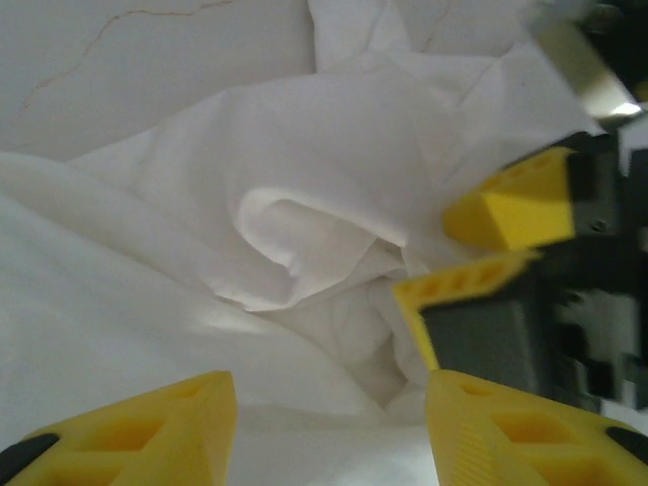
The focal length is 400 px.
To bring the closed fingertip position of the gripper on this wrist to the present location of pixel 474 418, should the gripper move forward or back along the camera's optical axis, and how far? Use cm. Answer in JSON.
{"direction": "back", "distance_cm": 2.6}

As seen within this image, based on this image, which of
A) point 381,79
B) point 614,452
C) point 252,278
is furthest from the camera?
point 381,79

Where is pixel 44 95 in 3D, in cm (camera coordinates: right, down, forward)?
(-13.1, -6.9, 18.4)

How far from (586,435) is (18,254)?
0.681 feet

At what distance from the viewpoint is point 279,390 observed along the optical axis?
0.632 feet

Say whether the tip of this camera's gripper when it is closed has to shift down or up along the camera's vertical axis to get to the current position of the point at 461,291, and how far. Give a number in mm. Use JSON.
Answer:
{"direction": "up", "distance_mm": 20}

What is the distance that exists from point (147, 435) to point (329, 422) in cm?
13.4

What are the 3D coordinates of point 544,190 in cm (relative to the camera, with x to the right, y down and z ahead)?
(9.2, -2.2, 16.5)

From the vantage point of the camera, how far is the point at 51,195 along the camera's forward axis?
17.9 cm

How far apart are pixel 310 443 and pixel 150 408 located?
5.26 inches

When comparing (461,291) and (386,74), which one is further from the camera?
(386,74)

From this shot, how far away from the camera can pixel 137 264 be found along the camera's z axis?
0.609 ft

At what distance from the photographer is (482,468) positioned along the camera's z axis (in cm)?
6.3

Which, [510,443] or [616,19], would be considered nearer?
[510,443]

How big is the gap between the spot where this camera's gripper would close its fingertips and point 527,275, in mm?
63

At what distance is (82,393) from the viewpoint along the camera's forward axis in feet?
0.560

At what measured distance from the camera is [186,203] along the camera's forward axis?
197 mm

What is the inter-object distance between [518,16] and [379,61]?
0.454ft

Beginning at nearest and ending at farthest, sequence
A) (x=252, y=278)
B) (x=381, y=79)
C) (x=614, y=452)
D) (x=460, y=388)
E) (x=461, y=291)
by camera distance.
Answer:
(x=614, y=452) → (x=460, y=388) → (x=461, y=291) → (x=252, y=278) → (x=381, y=79)

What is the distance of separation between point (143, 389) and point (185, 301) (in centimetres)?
4.3

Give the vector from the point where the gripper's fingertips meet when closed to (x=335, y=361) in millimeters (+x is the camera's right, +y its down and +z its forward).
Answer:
(4, 26, 109)

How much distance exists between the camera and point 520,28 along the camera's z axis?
291 millimetres

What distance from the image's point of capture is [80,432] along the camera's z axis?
0.065m

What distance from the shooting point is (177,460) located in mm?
61

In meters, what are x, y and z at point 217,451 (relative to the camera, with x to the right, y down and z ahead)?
(-0.022, 0.043, 0.081)

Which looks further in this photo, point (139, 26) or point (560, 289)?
point (139, 26)

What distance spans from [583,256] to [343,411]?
135mm
